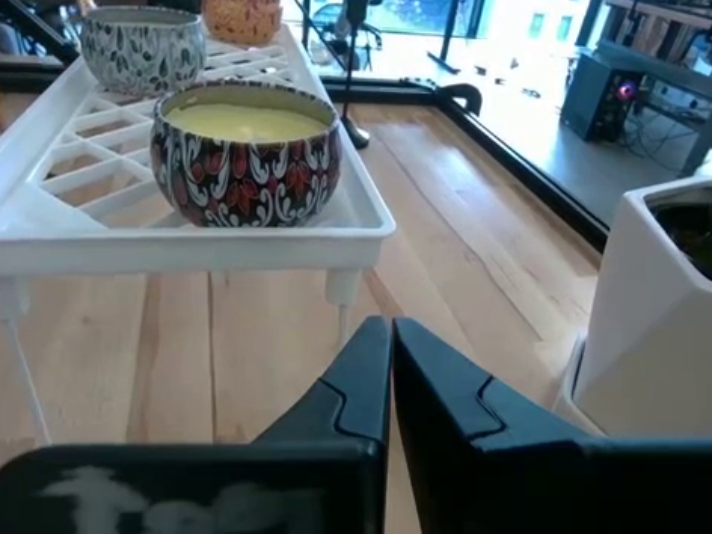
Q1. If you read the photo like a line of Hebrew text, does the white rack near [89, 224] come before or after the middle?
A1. after

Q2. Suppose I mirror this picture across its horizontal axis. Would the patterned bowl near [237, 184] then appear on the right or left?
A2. left

